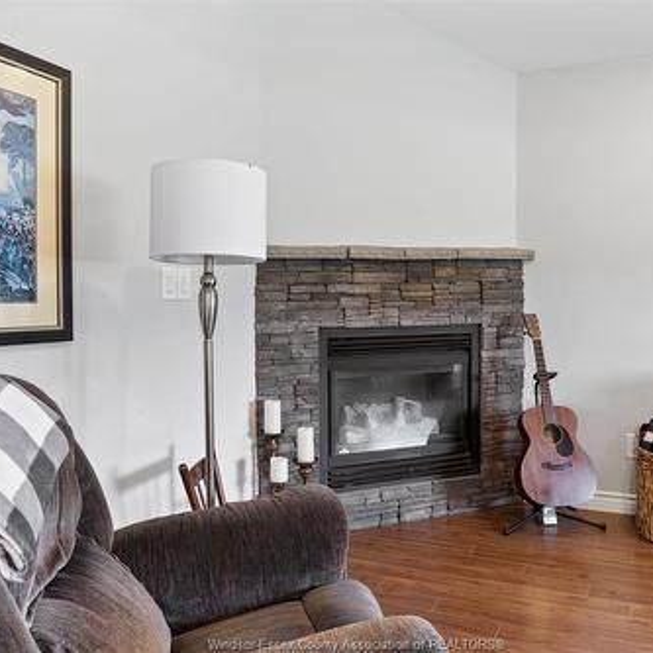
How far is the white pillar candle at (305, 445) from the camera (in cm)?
257.8
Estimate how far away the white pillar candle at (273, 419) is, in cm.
255.3
